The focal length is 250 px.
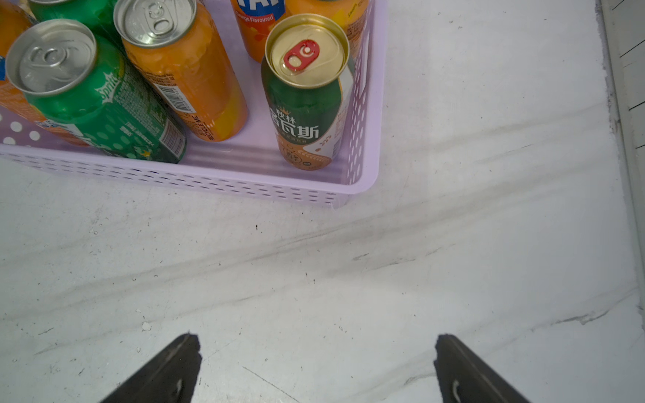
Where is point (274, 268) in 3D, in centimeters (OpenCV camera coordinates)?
(-4.7, 6.1, 23.8)

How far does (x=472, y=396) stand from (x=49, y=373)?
12.93 inches

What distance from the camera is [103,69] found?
0.160m

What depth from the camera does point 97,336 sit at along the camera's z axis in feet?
0.715

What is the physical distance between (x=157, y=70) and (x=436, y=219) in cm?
26.6

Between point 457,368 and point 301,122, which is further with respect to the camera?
point 301,122

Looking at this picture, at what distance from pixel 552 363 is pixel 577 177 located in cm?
18.1

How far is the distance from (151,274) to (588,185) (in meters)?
0.459

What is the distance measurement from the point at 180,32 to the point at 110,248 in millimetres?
201

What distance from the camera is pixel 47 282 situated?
0.228 meters

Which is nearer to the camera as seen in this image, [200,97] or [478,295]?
[200,97]

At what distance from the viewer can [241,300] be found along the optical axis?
0.230 meters

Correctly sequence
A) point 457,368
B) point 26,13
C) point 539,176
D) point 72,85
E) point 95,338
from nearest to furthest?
1. point 457,368
2. point 72,85
3. point 26,13
4. point 95,338
5. point 539,176

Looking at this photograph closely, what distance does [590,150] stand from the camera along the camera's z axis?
282 mm

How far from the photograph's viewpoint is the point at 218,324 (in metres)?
0.224

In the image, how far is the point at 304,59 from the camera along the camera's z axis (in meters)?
0.160

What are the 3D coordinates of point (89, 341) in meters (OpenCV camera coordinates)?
(-0.211, 0.118, 0.217)

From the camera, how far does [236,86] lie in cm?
23.5

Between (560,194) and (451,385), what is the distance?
0.942 feet

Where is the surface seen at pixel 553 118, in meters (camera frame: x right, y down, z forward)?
(0.264, -0.088, 0.290)

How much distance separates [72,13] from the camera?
0.561 ft

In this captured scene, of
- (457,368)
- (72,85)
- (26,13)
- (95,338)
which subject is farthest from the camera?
(95,338)

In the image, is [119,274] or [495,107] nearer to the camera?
[119,274]
